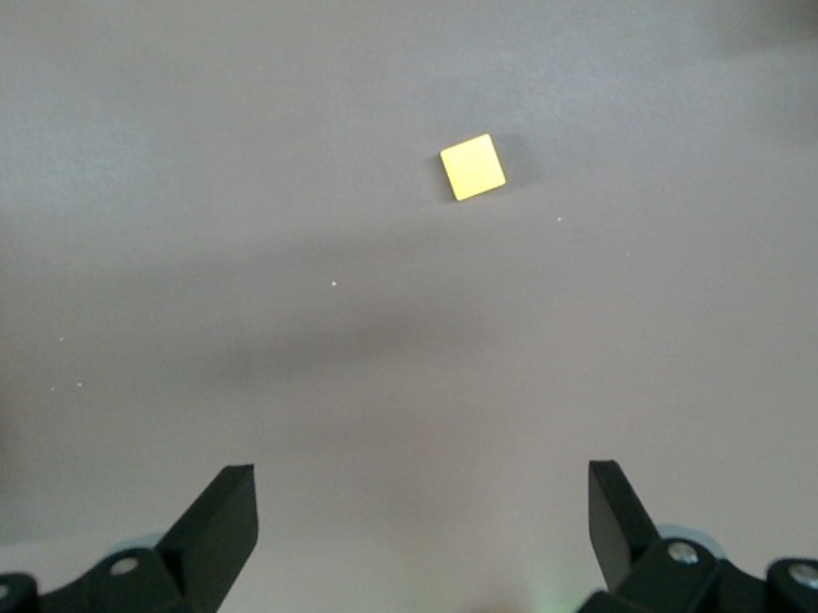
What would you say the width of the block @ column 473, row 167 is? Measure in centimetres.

I'd put it at 5.2cm.

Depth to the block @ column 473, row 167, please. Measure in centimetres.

It's 53.2cm away.

